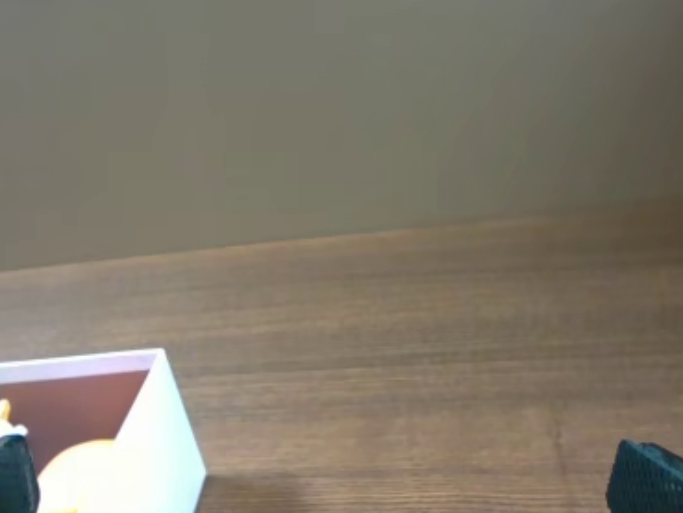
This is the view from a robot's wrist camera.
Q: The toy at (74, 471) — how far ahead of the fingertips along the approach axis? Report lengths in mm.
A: Around 147 mm to go.
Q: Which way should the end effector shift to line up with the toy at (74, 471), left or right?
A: I'd say left.
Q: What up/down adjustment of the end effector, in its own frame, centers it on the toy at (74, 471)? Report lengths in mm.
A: You'd move 149 mm down.
